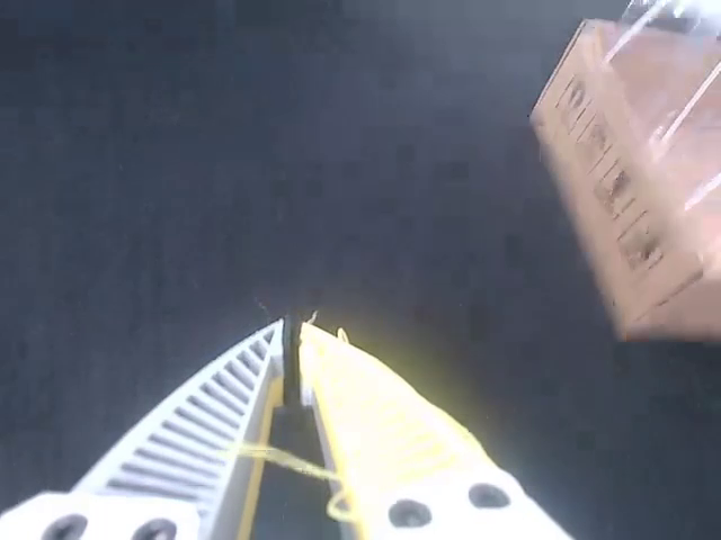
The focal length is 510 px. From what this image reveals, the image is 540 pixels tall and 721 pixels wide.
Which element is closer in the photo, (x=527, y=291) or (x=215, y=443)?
(x=215, y=443)

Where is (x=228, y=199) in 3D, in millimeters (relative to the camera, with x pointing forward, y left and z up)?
(262, 62, 32)

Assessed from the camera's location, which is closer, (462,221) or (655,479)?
(655,479)

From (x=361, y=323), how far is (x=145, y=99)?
183 millimetres

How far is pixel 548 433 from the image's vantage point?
21.6 centimetres

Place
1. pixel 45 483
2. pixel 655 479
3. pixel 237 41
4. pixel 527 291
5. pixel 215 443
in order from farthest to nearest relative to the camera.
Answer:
pixel 237 41, pixel 527 291, pixel 655 479, pixel 45 483, pixel 215 443

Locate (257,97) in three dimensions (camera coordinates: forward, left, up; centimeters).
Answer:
(31.8, 5.6, 10.3)

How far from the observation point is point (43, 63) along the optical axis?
297mm

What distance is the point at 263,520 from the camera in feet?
0.577

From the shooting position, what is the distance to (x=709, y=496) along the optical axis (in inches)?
8.35

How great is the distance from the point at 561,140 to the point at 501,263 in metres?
0.099

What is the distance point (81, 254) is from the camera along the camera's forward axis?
0.225 meters

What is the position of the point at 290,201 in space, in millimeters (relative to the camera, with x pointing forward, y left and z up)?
(270, 31, 32)

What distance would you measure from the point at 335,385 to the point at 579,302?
201 millimetres

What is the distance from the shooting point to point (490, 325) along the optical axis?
0.802 feet

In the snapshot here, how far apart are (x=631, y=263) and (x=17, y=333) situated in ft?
0.884

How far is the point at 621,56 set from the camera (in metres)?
0.276

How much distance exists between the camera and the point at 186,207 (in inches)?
9.97

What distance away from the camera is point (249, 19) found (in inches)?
14.52

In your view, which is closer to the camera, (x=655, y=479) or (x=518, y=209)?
(x=655, y=479)

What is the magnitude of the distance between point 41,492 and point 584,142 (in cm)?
29.9

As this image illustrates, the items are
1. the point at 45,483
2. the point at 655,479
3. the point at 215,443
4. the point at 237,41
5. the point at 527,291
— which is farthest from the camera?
the point at 237,41

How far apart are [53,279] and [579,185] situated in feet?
0.891
